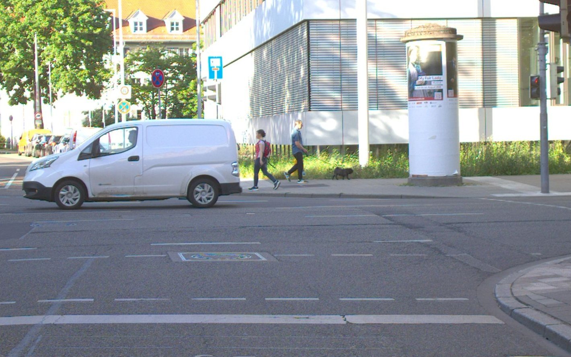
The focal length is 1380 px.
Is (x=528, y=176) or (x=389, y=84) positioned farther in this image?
(x=389, y=84)

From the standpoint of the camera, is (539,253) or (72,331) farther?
(539,253)

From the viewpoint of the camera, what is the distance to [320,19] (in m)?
47.2

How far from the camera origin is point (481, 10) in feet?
156

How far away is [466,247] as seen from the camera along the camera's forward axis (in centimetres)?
1819

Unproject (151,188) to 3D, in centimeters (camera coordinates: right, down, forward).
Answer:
(-274, 21, 2815)

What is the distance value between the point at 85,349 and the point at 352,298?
3748mm

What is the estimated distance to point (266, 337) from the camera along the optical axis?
10.6 metres

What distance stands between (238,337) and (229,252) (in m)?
6.68

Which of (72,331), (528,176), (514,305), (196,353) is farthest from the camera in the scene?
(528,176)

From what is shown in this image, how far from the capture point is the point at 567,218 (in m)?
22.9

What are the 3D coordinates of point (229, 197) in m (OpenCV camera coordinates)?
(-1.15, 0.40, 28.32)

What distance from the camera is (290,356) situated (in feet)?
32.2

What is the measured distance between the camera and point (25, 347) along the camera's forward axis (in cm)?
997

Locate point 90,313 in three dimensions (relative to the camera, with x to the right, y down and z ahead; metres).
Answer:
(-1.68, 1.15, 11.80)

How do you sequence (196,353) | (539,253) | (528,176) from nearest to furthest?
(196,353) < (539,253) < (528,176)

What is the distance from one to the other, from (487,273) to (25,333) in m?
6.18

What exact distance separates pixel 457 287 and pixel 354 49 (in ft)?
110

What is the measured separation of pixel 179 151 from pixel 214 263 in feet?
41.0

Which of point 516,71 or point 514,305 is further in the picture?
point 516,71

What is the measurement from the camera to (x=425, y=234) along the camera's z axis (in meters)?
20.0

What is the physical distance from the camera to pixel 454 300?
511 inches

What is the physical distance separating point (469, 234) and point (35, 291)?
8308 mm
